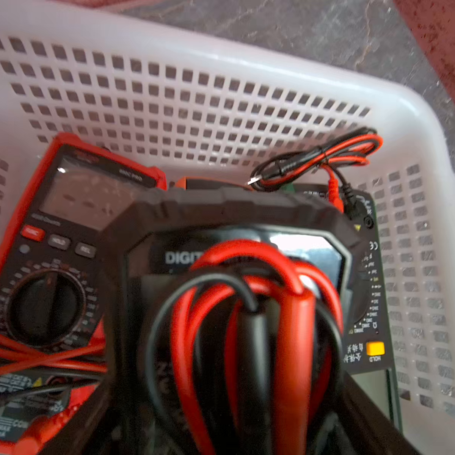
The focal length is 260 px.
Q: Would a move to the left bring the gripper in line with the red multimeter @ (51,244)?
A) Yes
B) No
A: A) Yes
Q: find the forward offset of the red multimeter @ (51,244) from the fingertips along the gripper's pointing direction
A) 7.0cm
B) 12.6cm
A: A) 7.0cm
